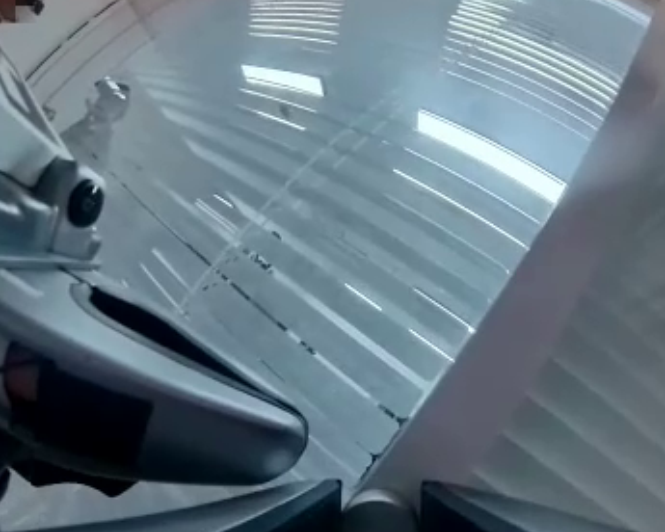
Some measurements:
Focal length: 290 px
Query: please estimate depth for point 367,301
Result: 6 in
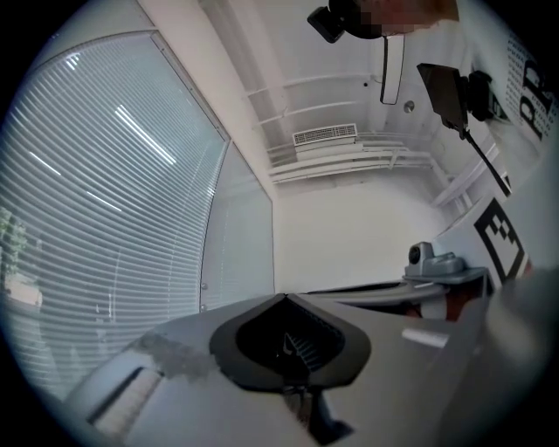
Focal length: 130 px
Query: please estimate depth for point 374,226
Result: 69 in
